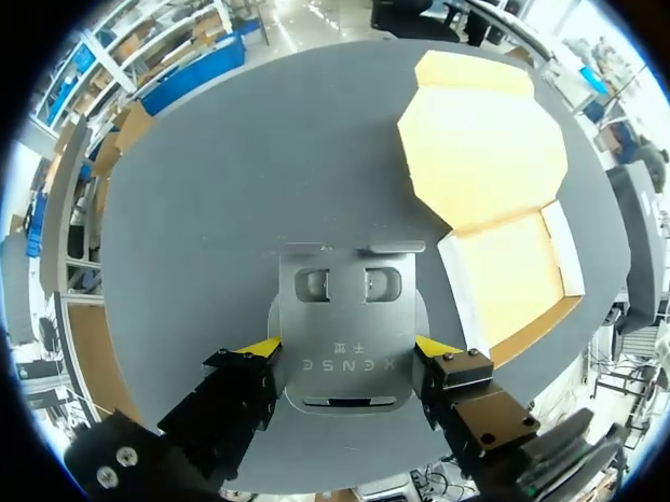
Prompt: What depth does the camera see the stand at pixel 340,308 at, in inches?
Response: ~3.7 inches.

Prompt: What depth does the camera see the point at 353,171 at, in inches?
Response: ~10.0 inches.

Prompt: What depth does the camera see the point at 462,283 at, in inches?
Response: ~7.6 inches.

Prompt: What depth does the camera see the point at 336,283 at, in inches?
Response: ~3.7 inches.

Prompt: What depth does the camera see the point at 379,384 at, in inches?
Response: ~3.5 inches.

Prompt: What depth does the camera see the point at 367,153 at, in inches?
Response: ~10.1 inches.

